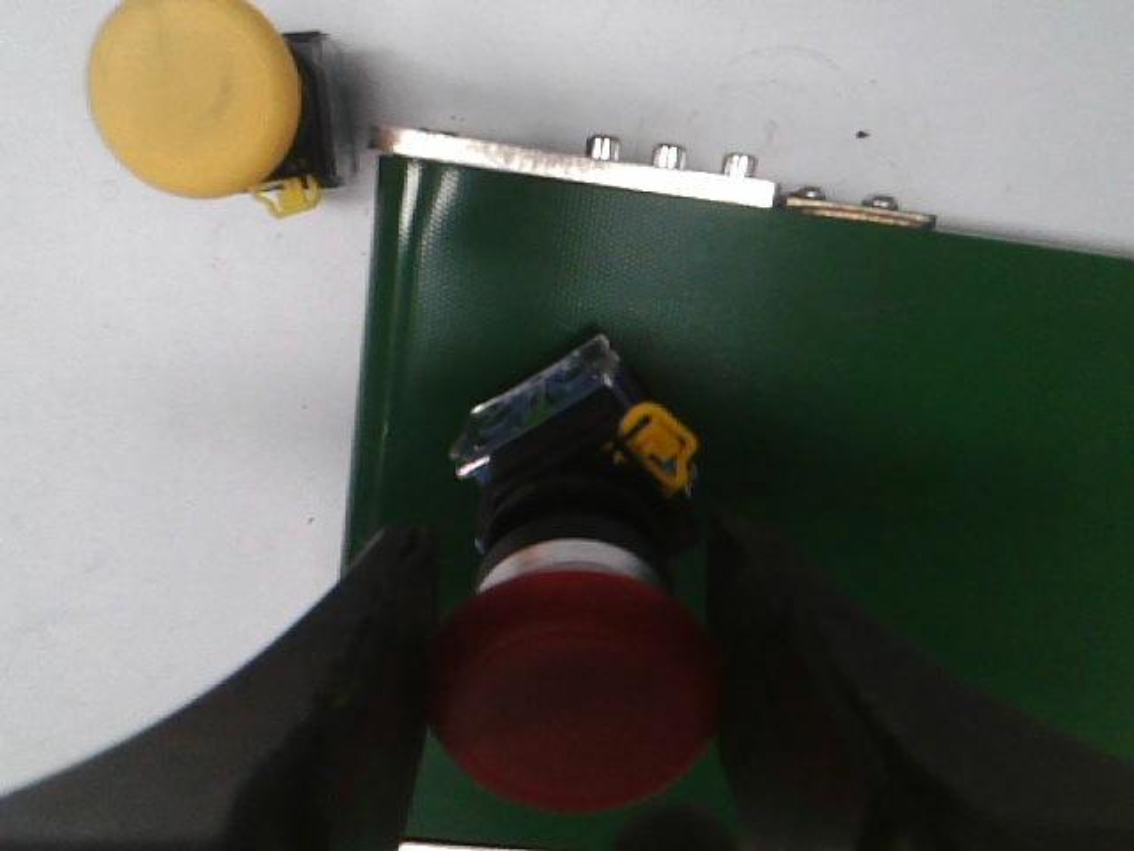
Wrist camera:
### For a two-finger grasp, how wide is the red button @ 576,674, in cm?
3.7 centimetres

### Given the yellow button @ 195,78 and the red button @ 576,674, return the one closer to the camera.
The red button

